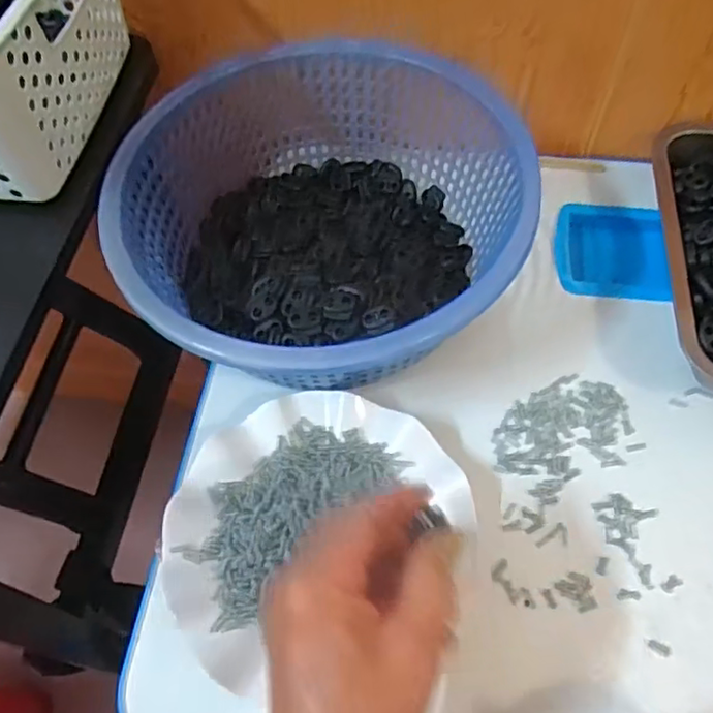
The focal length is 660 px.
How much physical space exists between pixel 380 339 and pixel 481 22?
0.294m

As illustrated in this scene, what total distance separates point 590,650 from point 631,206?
1.147 ft

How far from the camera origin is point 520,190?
1.330ft

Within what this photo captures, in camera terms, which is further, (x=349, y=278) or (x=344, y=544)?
(x=349, y=278)

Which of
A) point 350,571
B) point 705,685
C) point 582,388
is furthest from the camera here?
point 582,388

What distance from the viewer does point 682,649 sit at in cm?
36.8

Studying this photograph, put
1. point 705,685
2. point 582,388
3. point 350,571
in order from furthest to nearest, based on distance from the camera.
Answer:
point 582,388, point 705,685, point 350,571

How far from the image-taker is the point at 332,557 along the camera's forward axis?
10.22 inches

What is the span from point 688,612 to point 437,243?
11.37 inches

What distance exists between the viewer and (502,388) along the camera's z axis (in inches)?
18.00

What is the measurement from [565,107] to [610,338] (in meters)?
0.200

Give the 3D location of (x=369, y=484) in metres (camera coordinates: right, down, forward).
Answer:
(0.008, 0.080, 0.409)

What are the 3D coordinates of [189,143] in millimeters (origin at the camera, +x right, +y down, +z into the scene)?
(-125, -160, 491)

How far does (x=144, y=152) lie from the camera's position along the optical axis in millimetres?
460

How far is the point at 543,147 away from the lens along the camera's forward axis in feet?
1.835

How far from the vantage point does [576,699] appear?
14.06 inches

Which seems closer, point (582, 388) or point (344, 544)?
point (344, 544)

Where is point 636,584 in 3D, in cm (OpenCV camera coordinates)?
(16.5, 13.4, 38.7)

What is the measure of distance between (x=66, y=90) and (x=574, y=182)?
0.392 meters

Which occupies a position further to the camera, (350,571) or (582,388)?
(582,388)

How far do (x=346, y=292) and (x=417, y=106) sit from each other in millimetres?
186

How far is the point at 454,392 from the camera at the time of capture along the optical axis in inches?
18.02

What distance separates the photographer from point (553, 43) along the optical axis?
502 millimetres
